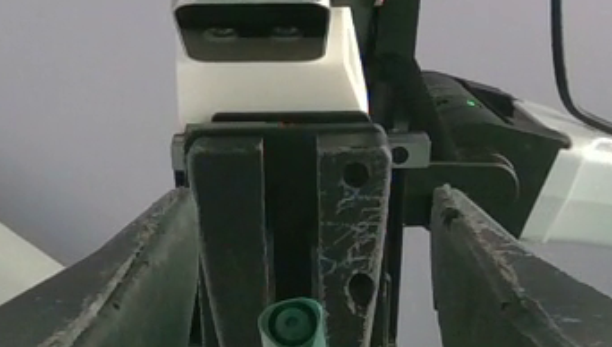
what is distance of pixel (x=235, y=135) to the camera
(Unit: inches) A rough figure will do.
About 9 in from the camera.
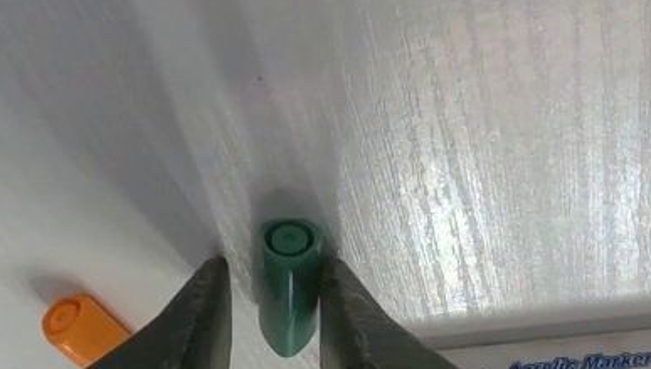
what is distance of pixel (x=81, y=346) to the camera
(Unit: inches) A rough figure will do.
About 6 in from the camera.
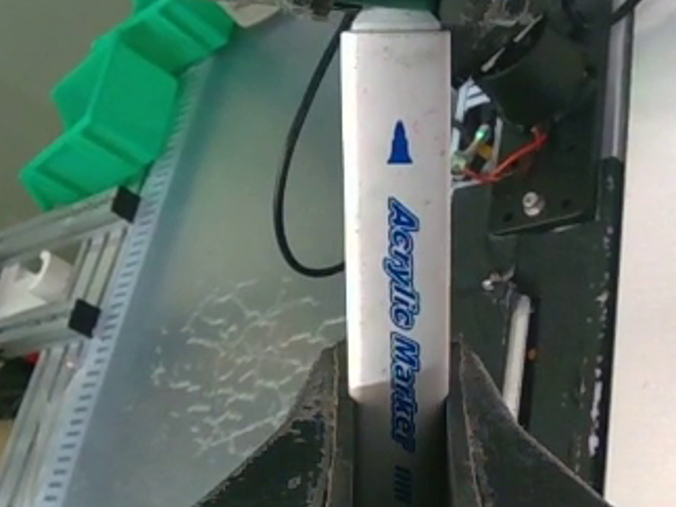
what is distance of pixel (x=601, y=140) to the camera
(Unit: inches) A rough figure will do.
About 21 in from the camera.
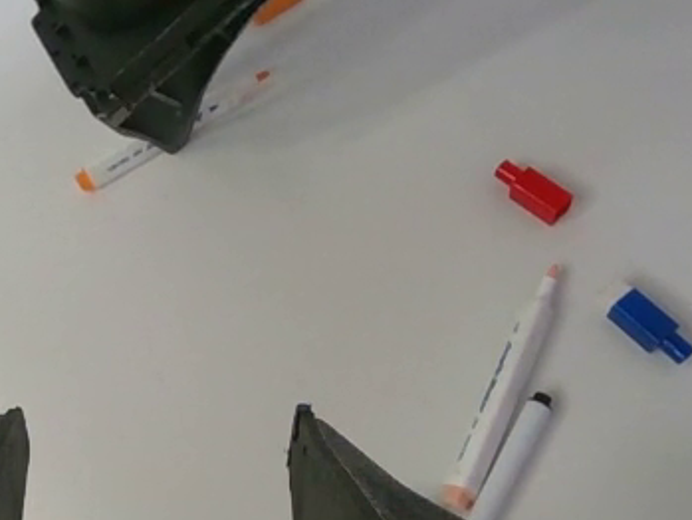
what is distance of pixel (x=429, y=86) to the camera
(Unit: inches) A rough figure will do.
About 17 in from the camera.
